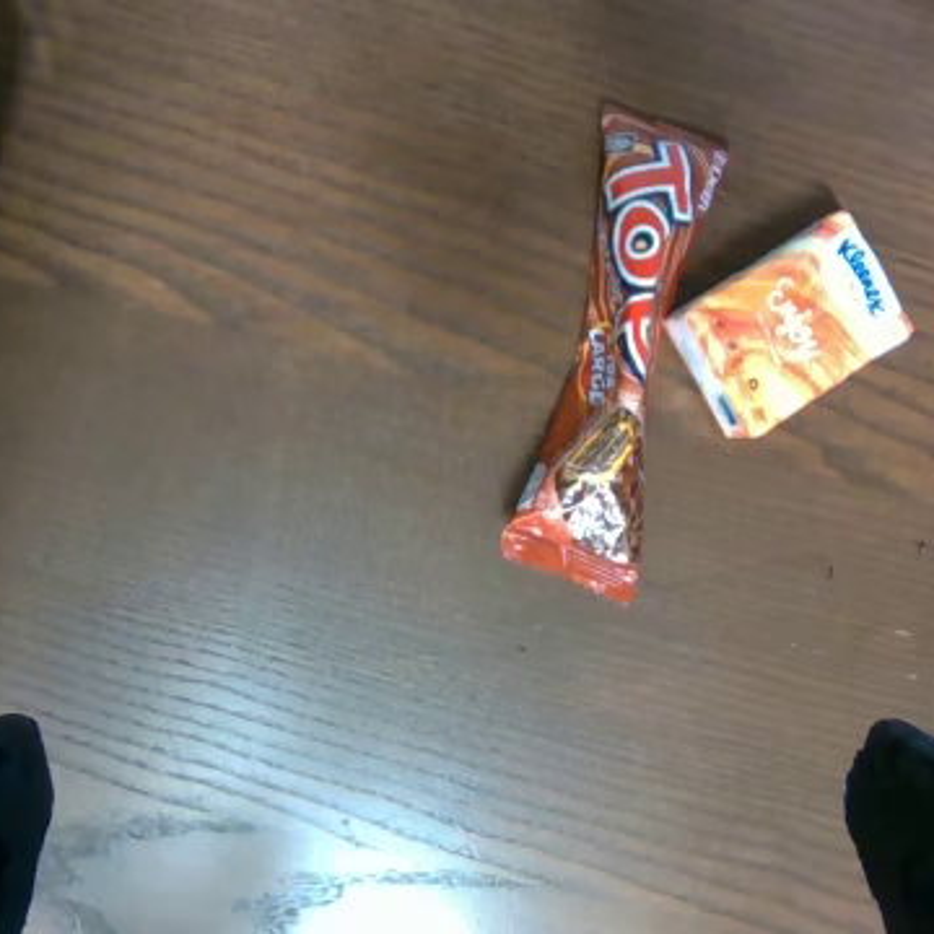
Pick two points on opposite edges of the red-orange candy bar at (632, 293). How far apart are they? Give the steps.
Real span ≈ 17.0 cm
Opposite edges: (566, 576), (672, 126)
Span in the image = √((672 − 566)² + (576 − 126)²) = 462 px
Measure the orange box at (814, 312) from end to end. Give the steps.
Real span ≈ 7.7 cm
Opposite edges: (698, 385), (883, 270)
Span in the image = √((883 − 698)² + (385 − 270)²) = 218 px
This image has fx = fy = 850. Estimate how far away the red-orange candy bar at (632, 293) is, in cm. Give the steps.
Depth = focal length × real span ÷ span in the image = 850 × 17.0 ÷ 462 = 31.3 cm
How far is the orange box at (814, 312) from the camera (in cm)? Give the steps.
Depth = focal length × real span ÷ span in the image = 850 × 7.7 ÷ 218 = 30.0 cm
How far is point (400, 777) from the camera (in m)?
0.325
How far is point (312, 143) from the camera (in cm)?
32.1
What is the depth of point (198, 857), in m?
0.322
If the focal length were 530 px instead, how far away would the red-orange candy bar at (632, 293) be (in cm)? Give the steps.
Depth = focal length × real span ÷ span in the image = 530 × 17.0 ÷ 462 = 19.5 cm
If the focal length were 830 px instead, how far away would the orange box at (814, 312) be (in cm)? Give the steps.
Depth = focal length × real span ÷ span in the image = 830 × 7.7 ÷ 218 = 29.3 cm
